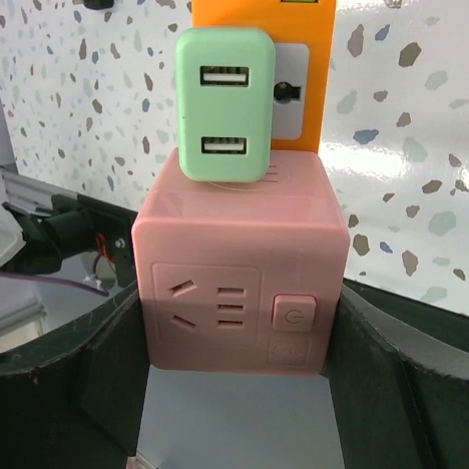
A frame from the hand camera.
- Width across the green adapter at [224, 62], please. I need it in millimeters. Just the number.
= 24
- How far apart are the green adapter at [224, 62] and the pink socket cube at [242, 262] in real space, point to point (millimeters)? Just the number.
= 50
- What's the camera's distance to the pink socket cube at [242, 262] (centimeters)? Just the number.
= 11
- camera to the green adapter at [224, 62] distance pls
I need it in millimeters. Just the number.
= 94
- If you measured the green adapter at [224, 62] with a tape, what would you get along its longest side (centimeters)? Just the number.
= 4
